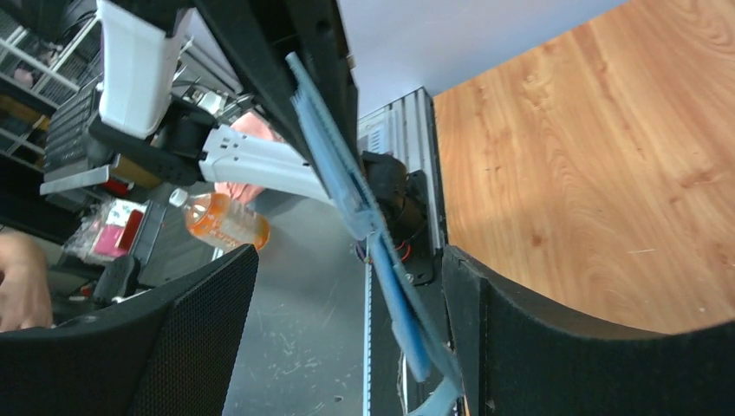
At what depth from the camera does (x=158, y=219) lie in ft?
11.32

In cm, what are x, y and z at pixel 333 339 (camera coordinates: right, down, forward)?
(-4.7, 20.3, 56.5)

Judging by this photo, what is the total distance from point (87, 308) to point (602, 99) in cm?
109.5

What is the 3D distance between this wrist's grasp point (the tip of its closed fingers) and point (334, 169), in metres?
0.04

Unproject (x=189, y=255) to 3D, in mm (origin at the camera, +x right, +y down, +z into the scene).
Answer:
(-1305, 370, 2772)

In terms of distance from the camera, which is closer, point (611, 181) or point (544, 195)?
point (611, 181)

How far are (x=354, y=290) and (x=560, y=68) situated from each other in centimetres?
46.4

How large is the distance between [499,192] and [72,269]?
389.7 cm

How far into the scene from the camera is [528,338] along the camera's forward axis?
0.238ft

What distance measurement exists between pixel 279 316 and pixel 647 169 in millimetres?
582

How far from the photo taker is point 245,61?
0.18 metres

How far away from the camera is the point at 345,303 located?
23.00 inches

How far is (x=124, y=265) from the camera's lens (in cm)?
182.7

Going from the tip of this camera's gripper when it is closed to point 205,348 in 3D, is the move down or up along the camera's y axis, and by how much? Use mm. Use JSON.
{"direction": "down", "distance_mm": 19}

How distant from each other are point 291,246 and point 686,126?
2.055ft

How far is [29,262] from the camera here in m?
0.88

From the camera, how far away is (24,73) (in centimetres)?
334.0

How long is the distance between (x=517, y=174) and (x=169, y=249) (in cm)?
314.1

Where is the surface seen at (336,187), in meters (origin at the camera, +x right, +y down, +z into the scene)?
(-0.011, -0.007, 0.151)

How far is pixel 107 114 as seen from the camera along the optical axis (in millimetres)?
398

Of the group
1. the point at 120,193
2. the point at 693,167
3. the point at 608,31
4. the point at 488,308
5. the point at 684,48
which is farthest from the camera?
the point at 120,193

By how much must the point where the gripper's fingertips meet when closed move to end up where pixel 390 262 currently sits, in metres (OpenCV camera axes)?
(0.017, 0.004, 0.004)

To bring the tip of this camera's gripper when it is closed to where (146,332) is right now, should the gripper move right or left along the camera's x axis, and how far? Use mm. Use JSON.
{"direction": "left", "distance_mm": 37}

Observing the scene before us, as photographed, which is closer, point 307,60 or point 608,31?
point 307,60

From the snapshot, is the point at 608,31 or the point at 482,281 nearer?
the point at 482,281

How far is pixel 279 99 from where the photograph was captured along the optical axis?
0.623 ft

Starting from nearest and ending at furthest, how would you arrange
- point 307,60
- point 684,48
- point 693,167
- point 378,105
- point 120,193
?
point 307,60 → point 693,167 → point 684,48 → point 378,105 → point 120,193
